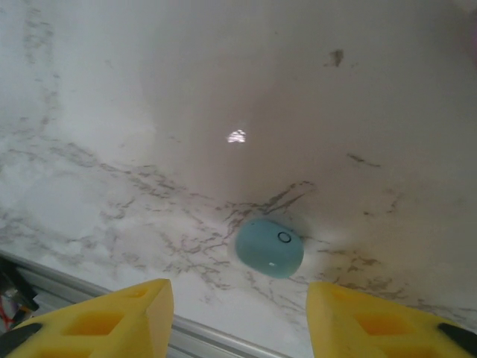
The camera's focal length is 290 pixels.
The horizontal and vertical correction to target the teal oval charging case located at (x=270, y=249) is 0.8 cm to the right and 1.7 cm up.
